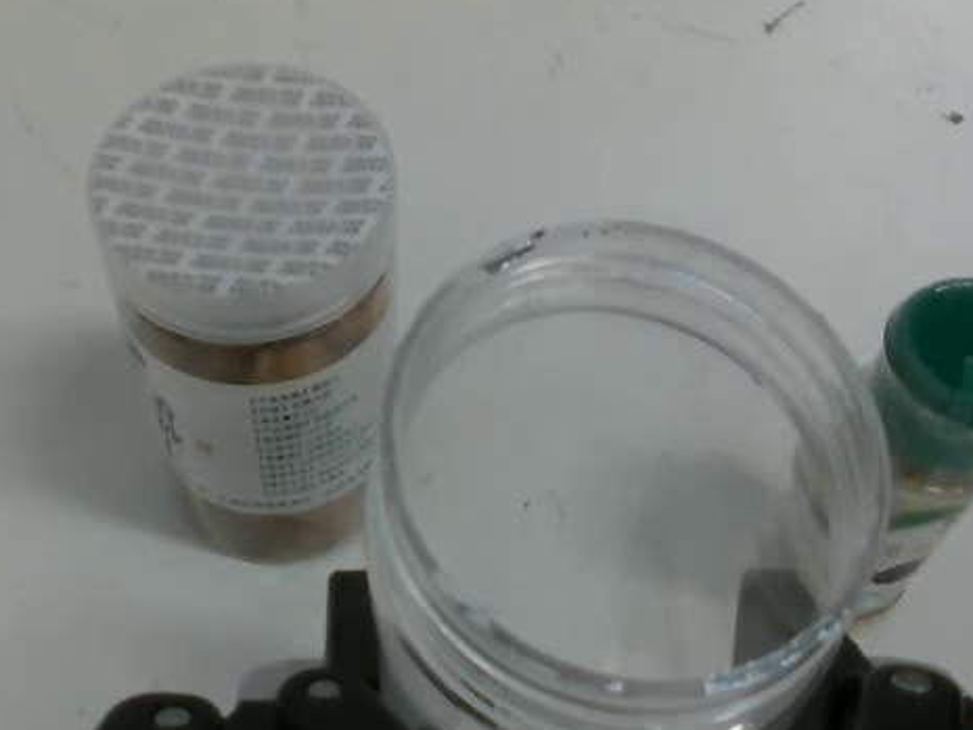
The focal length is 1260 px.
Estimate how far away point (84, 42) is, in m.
0.444
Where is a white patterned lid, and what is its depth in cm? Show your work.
Location: (241, 191)
Edge pixels: (91, 203), (392, 203)
Apparent size = 392 - 91 = 301 px
Actual size: about 6.1 cm
Distance = focal length * actual size / apparent size = 1260 * 6.1 / 301 = 25.5 cm
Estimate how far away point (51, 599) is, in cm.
34.2
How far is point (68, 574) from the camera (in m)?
0.345
